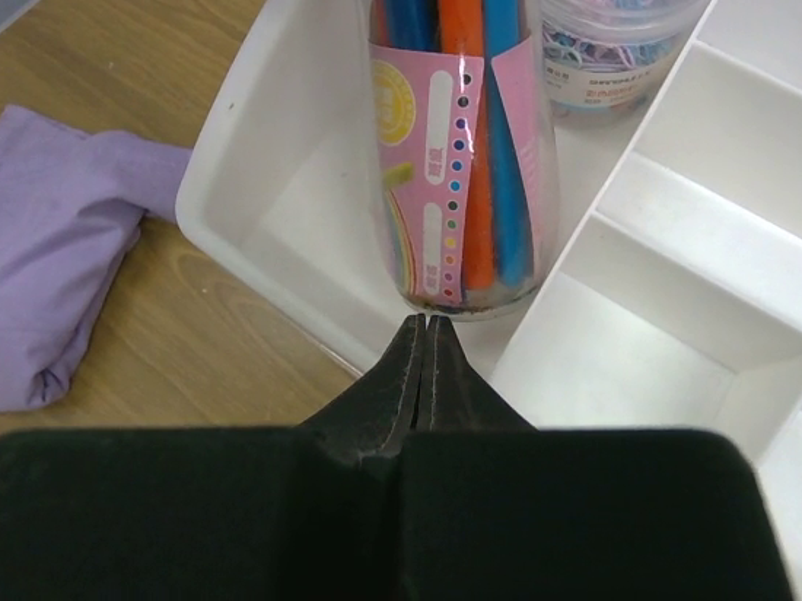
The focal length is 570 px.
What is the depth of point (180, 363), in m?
0.374
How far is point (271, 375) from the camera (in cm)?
37.1
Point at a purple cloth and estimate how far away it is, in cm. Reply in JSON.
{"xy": [66, 193], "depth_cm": 36.9}
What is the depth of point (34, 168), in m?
0.395
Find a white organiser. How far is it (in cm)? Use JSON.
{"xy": [754, 218], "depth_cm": 19.3}
